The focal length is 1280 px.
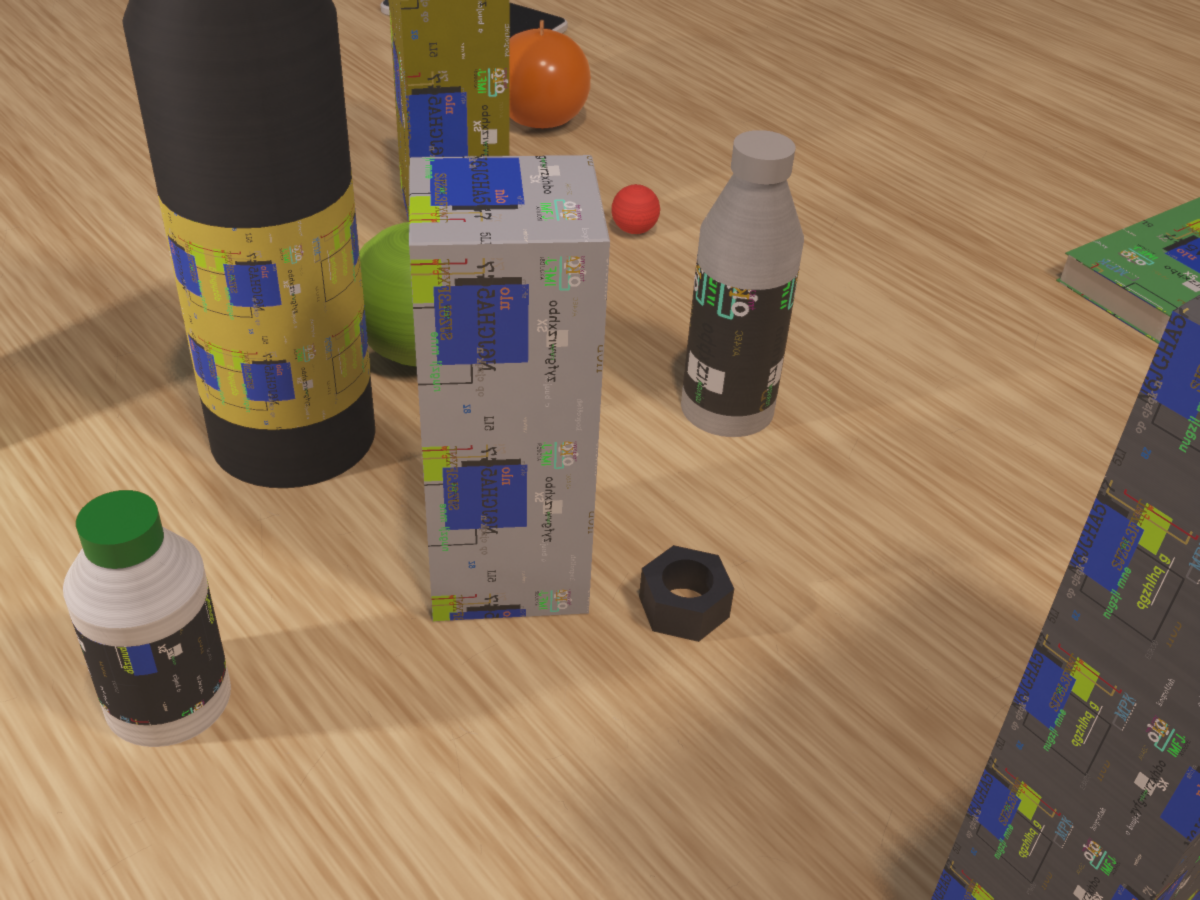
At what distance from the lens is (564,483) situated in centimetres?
54.8

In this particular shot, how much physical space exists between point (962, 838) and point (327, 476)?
37.6 centimetres

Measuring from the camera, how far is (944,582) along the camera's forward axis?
632 millimetres

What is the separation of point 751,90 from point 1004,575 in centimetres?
53.9

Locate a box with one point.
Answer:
(508, 378)

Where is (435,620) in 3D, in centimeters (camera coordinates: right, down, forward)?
(-7.7, 7.9, 59.7)

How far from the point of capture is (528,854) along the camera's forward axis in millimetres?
509

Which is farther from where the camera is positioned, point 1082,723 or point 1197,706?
point 1082,723

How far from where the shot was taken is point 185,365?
2.411ft

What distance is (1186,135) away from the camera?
3.314 ft

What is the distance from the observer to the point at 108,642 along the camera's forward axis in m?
0.496

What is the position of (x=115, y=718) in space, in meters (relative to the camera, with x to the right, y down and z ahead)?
(-0.201, 0.112, 0.532)

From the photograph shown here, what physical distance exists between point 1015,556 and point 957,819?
0.544ft

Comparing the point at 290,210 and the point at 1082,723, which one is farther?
the point at 290,210

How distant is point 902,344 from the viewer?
78.1cm

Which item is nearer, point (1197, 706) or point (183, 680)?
point (1197, 706)

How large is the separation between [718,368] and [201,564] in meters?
0.291

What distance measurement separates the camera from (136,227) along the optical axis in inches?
33.16
